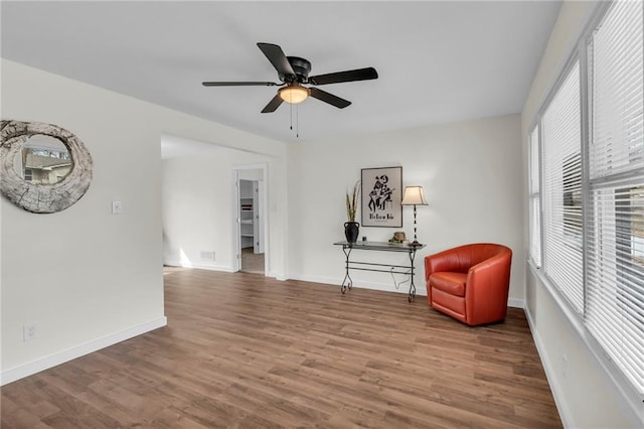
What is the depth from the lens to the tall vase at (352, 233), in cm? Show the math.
Edges: (351, 221), (351, 243)
Physical span across the view ~ 33.5 cm
Span in the image = 243 - 221 = 22 px
Focal length ~ 320 px
Depth = focal length * physical span / span in the image = 320 * 33.5 / 22 = 487.3 cm
